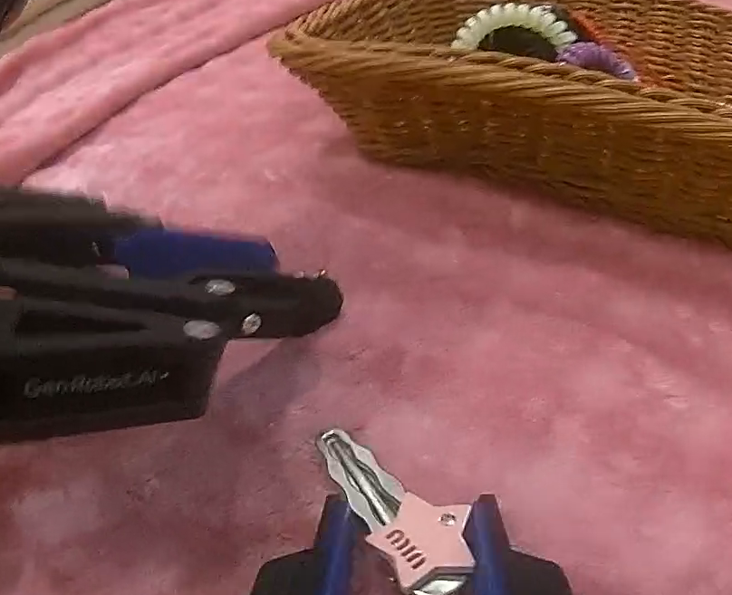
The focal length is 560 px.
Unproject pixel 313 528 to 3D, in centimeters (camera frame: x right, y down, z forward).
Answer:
(-1.3, 5.4, 12.3)

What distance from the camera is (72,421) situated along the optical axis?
8.7cm

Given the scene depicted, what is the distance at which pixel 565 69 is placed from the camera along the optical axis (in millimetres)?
155

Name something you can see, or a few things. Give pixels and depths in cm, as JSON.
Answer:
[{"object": "brown wicker basket", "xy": [597, 92], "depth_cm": 14.7}]

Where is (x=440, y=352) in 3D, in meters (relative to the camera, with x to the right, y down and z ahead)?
(0.021, 0.016, 0.158)

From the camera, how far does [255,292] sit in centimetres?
14.8

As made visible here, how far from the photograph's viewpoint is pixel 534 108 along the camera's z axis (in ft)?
0.541

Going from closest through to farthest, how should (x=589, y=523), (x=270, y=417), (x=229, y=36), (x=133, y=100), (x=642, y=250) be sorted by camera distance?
1. (x=589, y=523)
2. (x=270, y=417)
3. (x=642, y=250)
4. (x=133, y=100)
5. (x=229, y=36)

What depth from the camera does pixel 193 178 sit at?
253mm

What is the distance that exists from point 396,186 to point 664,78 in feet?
0.588

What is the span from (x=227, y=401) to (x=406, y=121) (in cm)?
12.5

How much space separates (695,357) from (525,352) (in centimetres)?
5.2

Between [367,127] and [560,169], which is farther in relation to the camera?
[367,127]

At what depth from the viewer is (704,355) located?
0.144 meters

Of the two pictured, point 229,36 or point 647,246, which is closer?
point 647,246

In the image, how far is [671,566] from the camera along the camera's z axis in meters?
0.102

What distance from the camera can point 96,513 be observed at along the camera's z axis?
5.22 inches

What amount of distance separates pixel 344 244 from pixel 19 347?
13.4 centimetres
